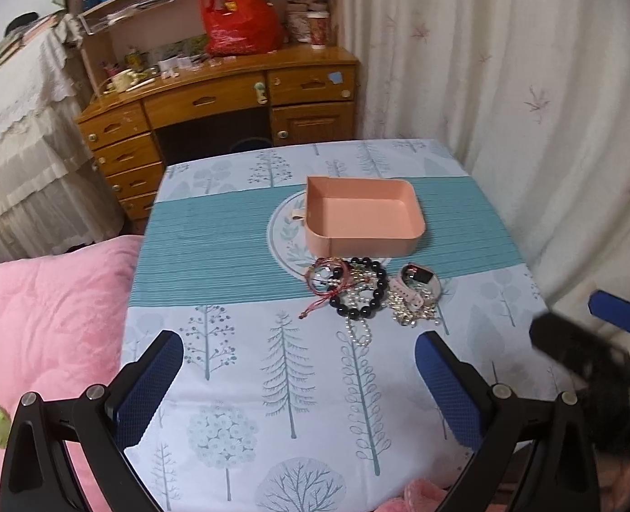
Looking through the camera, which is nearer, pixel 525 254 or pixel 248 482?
pixel 248 482

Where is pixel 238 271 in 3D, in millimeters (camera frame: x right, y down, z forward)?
(-116, 24, 411)

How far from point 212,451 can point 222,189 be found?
0.46m

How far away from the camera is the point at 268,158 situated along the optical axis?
0.58m

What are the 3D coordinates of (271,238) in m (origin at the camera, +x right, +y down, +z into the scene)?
(-0.070, -0.028, 0.447)

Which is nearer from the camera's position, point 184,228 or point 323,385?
point 323,385

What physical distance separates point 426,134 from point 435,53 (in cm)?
24.9

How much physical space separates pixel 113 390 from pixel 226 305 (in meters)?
0.32

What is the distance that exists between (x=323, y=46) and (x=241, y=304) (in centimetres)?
117.2

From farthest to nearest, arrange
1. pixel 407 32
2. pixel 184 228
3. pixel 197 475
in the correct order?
pixel 407 32, pixel 184 228, pixel 197 475

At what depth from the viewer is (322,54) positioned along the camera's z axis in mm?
924

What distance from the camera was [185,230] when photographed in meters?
0.46

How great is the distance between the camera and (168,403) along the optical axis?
0.956 ft

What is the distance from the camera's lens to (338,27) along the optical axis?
964mm

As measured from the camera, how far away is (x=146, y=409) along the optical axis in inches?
2.85

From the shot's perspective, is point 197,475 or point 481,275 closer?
point 197,475

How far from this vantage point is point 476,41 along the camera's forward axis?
1.297 feet

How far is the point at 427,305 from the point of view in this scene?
0.37 m

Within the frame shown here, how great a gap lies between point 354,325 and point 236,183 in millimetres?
360

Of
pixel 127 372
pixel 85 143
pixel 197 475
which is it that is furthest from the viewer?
pixel 85 143

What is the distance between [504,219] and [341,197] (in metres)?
0.34

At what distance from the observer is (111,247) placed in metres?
0.60

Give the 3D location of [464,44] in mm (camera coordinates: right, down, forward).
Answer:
(347, -472, 427)
